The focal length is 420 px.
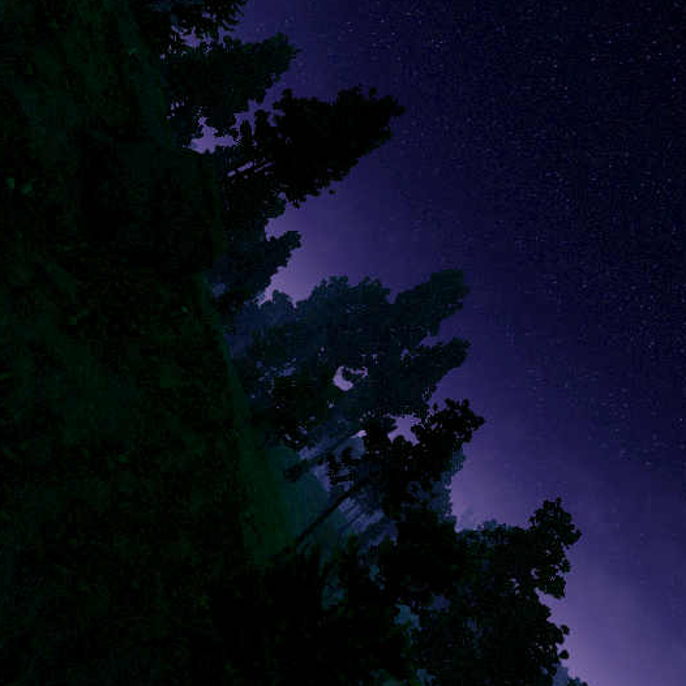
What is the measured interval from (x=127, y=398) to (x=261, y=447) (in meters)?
45.0

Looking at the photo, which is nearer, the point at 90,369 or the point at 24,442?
the point at 24,442

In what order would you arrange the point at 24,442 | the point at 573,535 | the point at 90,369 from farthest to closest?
the point at 573,535
the point at 90,369
the point at 24,442

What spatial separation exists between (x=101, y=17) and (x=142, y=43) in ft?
14.6

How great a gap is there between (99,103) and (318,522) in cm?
3624

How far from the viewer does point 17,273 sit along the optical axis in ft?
28.8

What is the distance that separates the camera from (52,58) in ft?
33.2

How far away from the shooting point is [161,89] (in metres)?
17.9

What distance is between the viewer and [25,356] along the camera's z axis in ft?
28.7

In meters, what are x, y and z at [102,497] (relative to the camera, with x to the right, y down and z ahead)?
(-5.85, 3.72, 10.67)

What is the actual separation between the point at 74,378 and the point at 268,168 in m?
35.1

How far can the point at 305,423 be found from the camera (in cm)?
7548

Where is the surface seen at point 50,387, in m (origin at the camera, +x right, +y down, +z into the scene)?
(-6.25, 0.93, 9.25)

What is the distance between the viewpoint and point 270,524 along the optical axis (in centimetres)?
4490

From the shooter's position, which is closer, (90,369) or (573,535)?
(90,369)

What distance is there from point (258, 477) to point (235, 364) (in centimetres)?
2971

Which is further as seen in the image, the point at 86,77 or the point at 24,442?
the point at 86,77

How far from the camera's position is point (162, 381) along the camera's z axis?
13.2 metres

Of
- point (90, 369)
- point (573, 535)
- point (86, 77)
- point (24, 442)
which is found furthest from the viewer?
point (573, 535)

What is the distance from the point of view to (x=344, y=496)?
4048 centimetres

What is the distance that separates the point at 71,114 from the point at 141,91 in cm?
616

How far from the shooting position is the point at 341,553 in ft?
31.9

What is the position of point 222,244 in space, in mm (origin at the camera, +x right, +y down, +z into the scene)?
(-4688, -3858, 16156)
